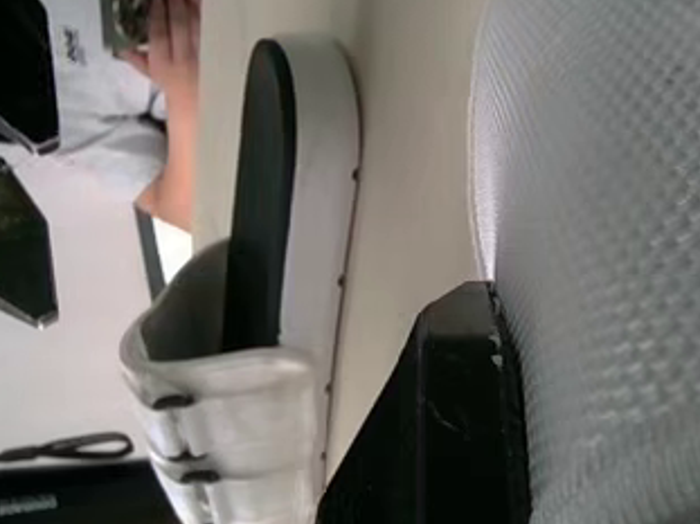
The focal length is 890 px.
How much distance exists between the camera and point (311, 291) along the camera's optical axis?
33.4 centimetres

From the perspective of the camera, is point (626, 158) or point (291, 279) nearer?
point (626, 158)

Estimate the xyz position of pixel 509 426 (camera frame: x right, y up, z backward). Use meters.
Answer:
(0.012, -0.012, -0.064)

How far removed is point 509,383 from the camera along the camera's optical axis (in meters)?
0.067

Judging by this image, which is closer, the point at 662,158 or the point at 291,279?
the point at 662,158

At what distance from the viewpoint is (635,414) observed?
0.056m

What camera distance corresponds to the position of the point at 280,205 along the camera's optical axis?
0.318 metres

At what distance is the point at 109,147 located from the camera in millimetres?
1135

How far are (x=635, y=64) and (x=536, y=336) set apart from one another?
0.077 feet

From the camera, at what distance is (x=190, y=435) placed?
294 mm

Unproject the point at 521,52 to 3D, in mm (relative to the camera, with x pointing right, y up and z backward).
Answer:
(18, 22, -93)

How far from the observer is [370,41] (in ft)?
0.990

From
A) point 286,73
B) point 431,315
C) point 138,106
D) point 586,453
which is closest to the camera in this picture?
point 586,453

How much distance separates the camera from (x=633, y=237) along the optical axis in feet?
0.205

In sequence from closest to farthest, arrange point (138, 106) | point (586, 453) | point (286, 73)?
point (586, 453) → point (286, 73) → point (138, 106)

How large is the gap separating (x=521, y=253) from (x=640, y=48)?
0.020 metres

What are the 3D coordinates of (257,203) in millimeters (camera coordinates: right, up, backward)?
(-35, 23, -347)

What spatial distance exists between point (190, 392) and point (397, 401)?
0.747 ft

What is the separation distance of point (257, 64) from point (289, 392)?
0.122m

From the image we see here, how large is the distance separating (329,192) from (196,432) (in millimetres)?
93

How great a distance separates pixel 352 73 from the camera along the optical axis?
0.321 metres

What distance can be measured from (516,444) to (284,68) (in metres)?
0.263

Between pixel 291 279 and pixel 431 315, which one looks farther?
pixel 291 279
